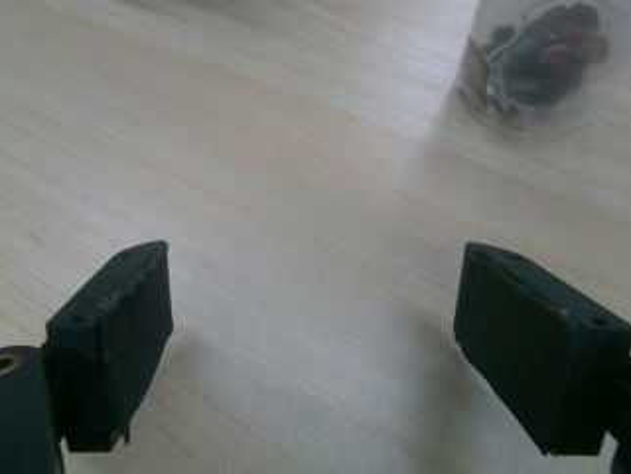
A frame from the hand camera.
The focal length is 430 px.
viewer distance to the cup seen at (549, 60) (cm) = 14
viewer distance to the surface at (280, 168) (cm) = 14
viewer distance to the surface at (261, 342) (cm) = 11
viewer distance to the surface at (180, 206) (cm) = 13
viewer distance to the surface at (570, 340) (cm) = 7
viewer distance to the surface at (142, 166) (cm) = 14
